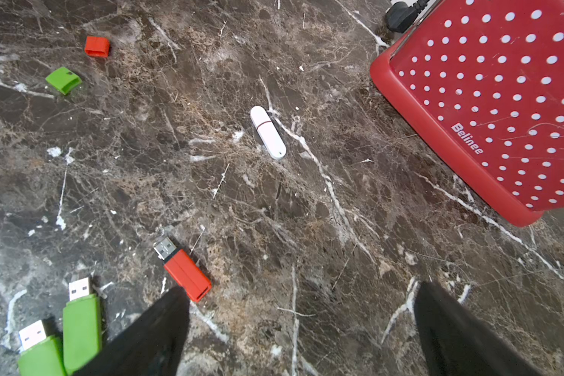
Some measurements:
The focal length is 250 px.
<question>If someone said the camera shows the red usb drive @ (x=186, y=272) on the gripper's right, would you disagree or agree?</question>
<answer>disagree</answer>
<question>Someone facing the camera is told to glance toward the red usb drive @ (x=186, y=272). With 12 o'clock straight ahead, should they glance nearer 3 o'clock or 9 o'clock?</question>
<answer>3 o'clock</answer>
